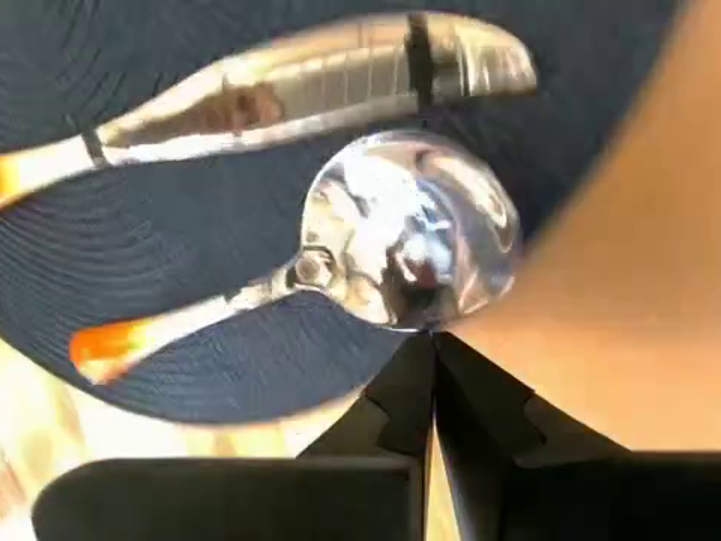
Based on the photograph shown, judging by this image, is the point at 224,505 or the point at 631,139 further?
the point at 631,139

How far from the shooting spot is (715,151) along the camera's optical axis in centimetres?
8.2

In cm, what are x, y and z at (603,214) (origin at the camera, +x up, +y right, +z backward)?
(1.1, 4.8, -9.4)

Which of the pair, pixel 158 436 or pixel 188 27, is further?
pixel 158 436

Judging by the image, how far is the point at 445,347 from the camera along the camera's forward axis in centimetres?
9.3

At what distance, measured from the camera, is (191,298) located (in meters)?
0.160

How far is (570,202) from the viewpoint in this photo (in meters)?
0.096

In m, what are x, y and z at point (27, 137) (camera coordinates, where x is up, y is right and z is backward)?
(0.046, -0.115, -0.175)

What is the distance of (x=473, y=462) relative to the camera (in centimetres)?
7.4

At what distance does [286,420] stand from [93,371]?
3.99 inches

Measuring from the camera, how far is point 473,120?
99 mm

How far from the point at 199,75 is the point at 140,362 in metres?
0.114

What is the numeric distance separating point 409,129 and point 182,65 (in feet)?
0.215

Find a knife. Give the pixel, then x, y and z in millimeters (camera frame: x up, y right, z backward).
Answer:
[250, 98], at (42, -27, -121)

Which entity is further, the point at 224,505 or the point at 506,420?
the point at 506,420

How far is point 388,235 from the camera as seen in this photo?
107 millimetres

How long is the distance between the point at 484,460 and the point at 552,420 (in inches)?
0.45

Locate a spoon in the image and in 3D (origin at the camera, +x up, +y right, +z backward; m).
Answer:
[392, 247], at (0.005, 0.007, -0.107)

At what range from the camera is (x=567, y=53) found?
0.087 m
